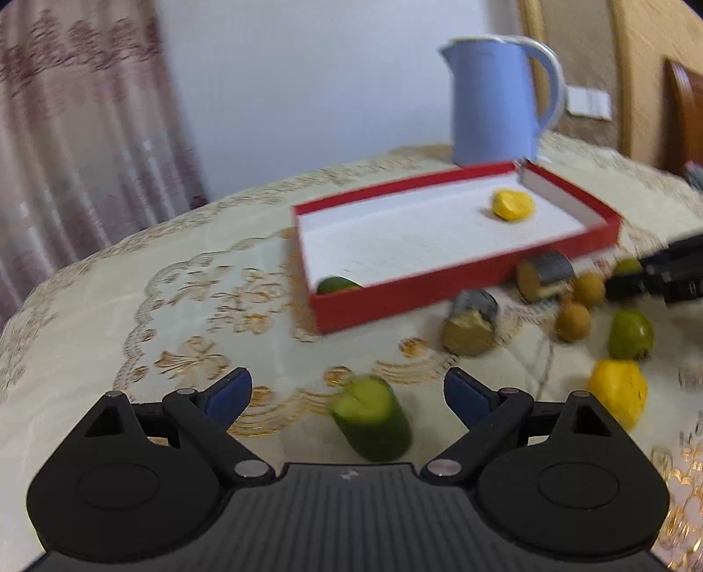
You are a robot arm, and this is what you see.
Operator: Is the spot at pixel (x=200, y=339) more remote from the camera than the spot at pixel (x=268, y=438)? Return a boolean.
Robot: True
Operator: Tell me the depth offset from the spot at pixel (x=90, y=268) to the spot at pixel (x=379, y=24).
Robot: Estimated 13.8 inches.
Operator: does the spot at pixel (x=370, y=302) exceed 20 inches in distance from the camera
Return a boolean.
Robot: False
